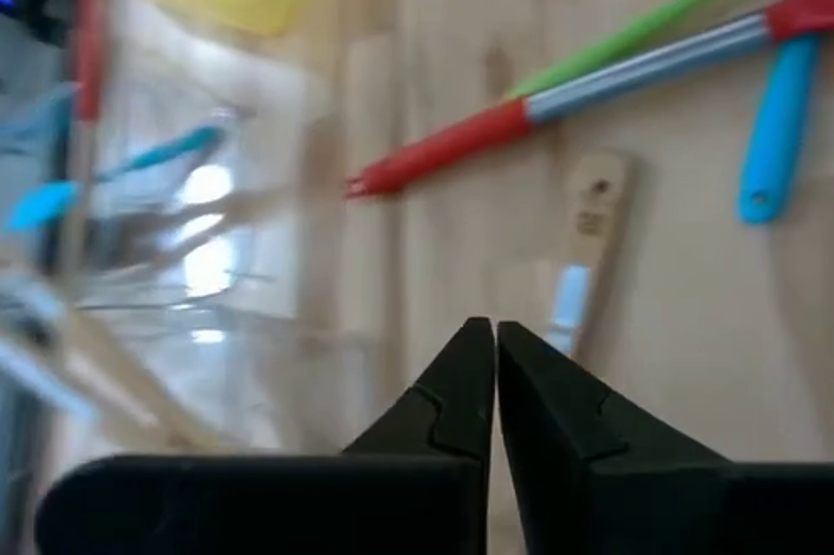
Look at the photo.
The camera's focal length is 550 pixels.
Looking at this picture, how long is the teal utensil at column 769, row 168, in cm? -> 8 centimeters
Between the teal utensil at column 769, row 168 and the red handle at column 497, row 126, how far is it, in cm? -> 13 centimeters
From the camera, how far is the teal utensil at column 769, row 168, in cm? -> 22 centimeters
